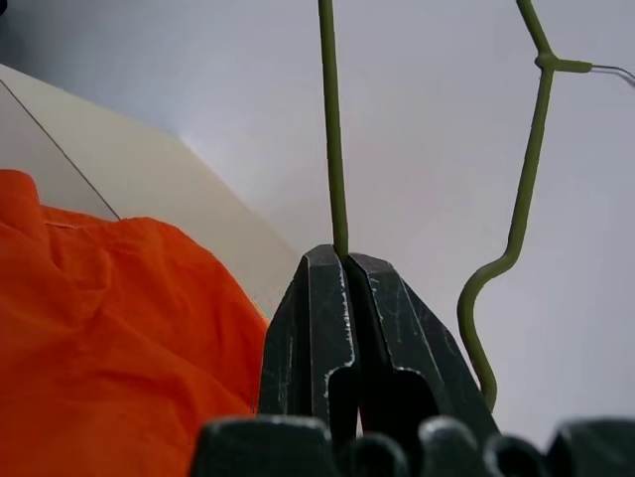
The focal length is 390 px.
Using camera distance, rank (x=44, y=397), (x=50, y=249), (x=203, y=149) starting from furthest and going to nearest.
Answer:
(x=203, y=149) > (x=50, y=249) > (x=44, y=397)

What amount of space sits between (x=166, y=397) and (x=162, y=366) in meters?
0.019

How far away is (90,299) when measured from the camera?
24.0 centimetres

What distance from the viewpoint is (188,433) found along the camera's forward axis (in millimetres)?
219

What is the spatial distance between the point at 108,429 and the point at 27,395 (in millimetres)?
41

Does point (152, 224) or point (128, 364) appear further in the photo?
point (152, 224)

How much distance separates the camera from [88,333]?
22.4 centimetres

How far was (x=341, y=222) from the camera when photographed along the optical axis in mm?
101

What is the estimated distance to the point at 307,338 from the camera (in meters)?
0.062

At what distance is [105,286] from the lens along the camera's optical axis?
261mm

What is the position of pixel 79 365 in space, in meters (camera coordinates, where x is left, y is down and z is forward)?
(0.124, 0.068, 0.208)

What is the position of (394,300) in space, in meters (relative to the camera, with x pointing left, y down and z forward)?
(-0.015, 0.011, 0.069)

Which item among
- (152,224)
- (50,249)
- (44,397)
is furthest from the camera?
(152,224)

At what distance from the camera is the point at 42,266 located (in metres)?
0.217

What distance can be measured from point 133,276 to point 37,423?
0.423ft

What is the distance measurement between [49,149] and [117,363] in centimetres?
28.5

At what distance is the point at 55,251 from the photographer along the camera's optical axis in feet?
0.855

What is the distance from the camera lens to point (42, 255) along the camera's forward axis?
222mm

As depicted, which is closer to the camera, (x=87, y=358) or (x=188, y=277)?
(x=87, y=358)

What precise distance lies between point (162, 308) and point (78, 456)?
4.82 inches

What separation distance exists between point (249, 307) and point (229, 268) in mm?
132

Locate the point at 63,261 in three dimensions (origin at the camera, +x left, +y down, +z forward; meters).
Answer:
(0.165, 0.016, 0.258)

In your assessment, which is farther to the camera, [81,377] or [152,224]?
[152,224]
